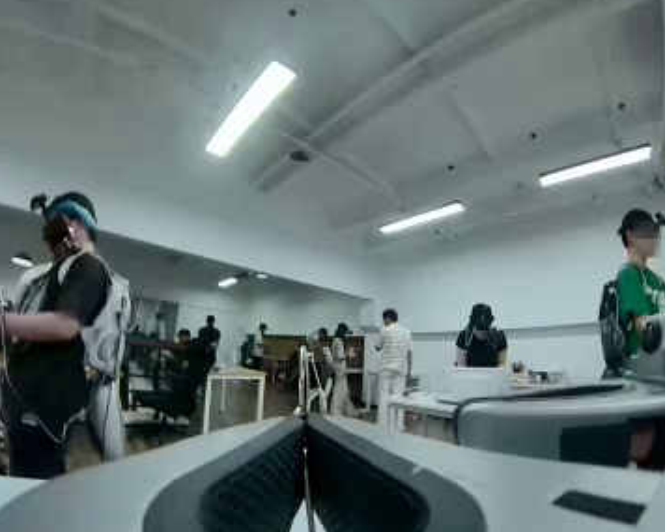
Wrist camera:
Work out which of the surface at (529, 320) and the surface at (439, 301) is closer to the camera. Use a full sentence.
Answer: Of the surface at (529, 320) and the surface at (439, 301), the one in front from the camera's view is the surface at (529, 320).
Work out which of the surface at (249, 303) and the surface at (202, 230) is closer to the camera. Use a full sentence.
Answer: Of the surface at (249, 303) and the surface at (202, 230), the one in front from the camera's view is the surface at (202, 230).
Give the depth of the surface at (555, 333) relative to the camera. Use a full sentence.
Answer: The surface at (555, 333) sits 3.14 m from the camera.
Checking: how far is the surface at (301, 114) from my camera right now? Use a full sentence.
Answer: Seen from the camera, the surface at (301, 114) lies at a depth of 2.96 m.
